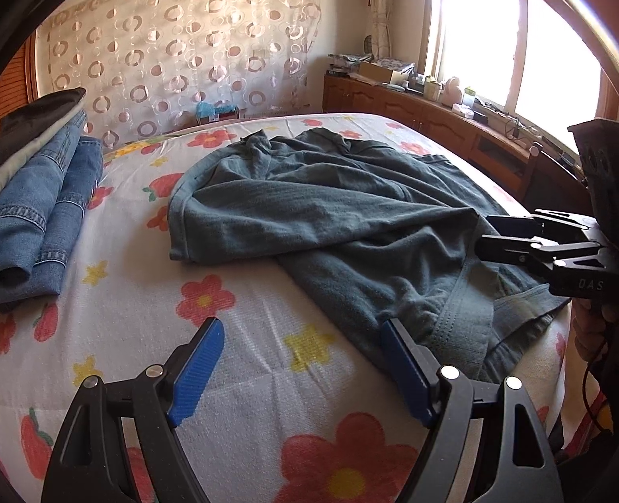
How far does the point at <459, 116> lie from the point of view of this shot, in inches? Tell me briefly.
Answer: 40.2 inches, roughly.
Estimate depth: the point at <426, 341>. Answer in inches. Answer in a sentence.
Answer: It's 4.3 inches away.
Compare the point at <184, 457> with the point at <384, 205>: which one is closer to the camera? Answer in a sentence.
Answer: The point at <184, 457> is nearer.
